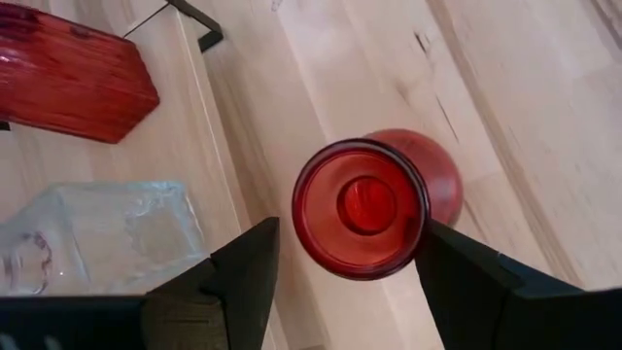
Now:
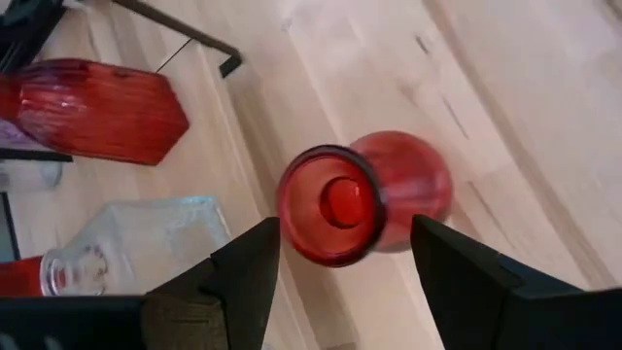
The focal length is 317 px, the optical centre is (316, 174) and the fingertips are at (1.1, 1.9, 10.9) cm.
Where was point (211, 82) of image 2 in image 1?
[189, 55]
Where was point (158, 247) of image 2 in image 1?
[115, 236]
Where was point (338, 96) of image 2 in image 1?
[328, 88]
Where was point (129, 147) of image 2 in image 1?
[84, 119]
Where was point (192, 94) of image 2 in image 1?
[166, 67]
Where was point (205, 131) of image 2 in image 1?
[178, 111]
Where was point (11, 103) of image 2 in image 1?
out of view
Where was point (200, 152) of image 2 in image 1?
[170, 133]
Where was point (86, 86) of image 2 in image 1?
[35, 41]
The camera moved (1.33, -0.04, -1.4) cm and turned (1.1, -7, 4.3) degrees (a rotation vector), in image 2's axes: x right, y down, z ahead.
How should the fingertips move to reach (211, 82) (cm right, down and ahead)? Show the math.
In image 1: (189, 55)
Lens distortion: small
Corrected for the turn = (189, 55) rotated by (-1.1, 7, -4.3) degrees = (225, 75)
Disparity in x = 225 - 211 = 14 px
Pixels from centre = 225 - 316 = -91 px
Depth = (focal length * move right - pixels from centre * move ahead) / disparity = (317 * 1.33 - (-91) * (-1.4)) / 14 = (421.61 - 127.4) / 14 = 294.21 / 14 = 21.0 cm
Right of the camera = (x - centre x) * depth / focal length = (211 - 316) * 21.0 / 317 = -7.0 cm
Down from the camera = (y - centre y) * depth / focal length = (82 - 174) * 21.0 / 317 = -6.1 cm
From the fingertips = (right, down, depth) - fingertips = (-7.0, -6.1, 21.0) - (1.1, 1.9, 10.9) = (-8.1, -8.0, 10.1) cm
Would the fingertips close on that exact spot? no
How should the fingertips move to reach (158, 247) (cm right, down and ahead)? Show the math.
In image 1: (115, 236)
Lens distortion: small, but the parallax is too slight for a reliable depth
Depth ≈ 17.2 cm
Right of the camera = (x - centre x) * depth / focal length = (158 - 316) * 17.2 / 317 = -8.6 cm
Down from the camera = (y - centre y) * depth / focal length = (247 - 174) * 17.2 / 317 = 4.0 cm
From the fingertips = (right, down, depth) - fingertips = (-8.6, 4.0, 17.2) - (1.1, 1.9, 10.9) = (-9.7, 2.1, 6.3) cm
Would the fingertips close on that exact spot? no
